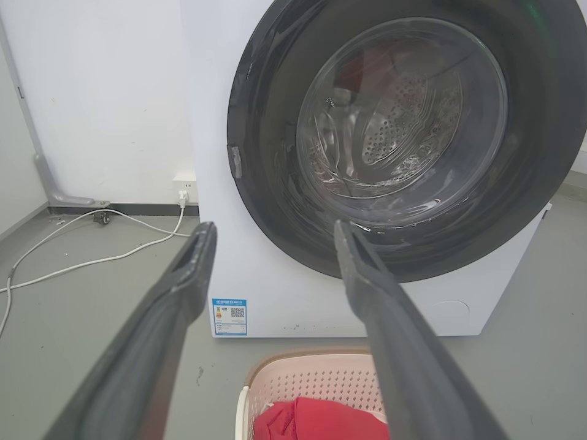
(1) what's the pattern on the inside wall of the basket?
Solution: rows of small holes
(2) Okay, the point at (72, 206) versus the point at (30, 312): which one's closer to the camera?
Solution: the point at (30, 312)
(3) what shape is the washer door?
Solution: round
(4) Let me know the depth of the point at (436, 209).
Solution: approx. 49.8 centimeters
(5) When you look at this picture and think about how far things are from the camera, which would you say is nearer, the point at (555, 22) or the point at (130, 64)?
Solution: the point at (555, 22)
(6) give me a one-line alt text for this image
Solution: A gripper reaches toward a white front-loading washing machine with a basket of red fabric on the floor in front of it.
(7) From the camera, how far is the basket at (309, 380)?
Solution: approx. 53.4 centimeters
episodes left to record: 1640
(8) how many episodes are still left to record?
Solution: 1640 episodes
